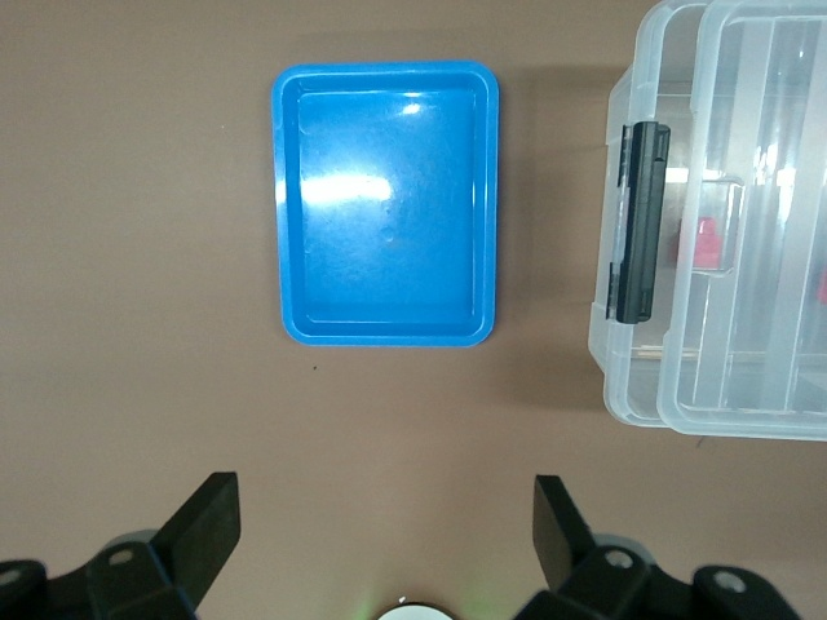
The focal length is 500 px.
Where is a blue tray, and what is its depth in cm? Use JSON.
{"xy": [385, 147], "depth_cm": 60.9}
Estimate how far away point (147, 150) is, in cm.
62.4
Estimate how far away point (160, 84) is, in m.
0.61
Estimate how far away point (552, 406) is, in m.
0.66
